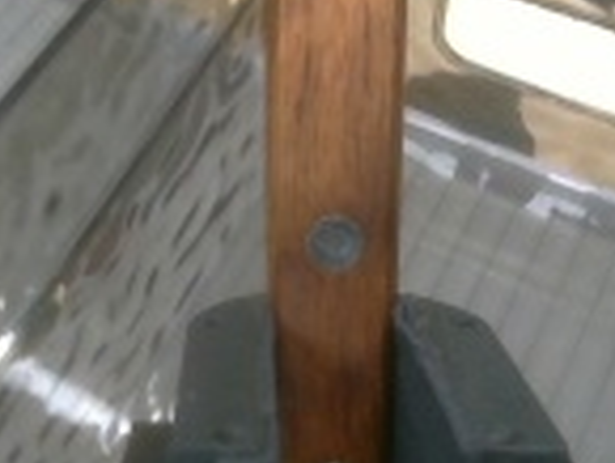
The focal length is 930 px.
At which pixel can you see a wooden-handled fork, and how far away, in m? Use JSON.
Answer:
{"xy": [332, 121], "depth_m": 0.085}

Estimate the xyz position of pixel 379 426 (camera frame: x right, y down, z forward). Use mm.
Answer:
(7, 19, 87)

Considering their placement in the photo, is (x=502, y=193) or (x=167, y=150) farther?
(x=502, y=193)

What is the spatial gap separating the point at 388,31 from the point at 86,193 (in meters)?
0.178

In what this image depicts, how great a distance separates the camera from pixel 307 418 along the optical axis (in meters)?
0.087

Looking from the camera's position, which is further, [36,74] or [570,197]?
[570,197]

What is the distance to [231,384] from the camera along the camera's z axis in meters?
0.080

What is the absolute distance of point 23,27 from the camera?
12.35 inches

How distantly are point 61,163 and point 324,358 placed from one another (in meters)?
0.161

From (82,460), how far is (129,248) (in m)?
0.060

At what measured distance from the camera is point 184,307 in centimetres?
25.4

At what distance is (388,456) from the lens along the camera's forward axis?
0.288 feet

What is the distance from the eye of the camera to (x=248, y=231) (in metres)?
0.271

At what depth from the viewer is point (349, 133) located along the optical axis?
8.5 cm

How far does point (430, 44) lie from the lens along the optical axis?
0.266m

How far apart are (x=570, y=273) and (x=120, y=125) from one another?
0.434 ft

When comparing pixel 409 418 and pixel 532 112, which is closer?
pixel 409 418

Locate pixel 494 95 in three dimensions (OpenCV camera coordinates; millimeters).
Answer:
(52, -38, 269)
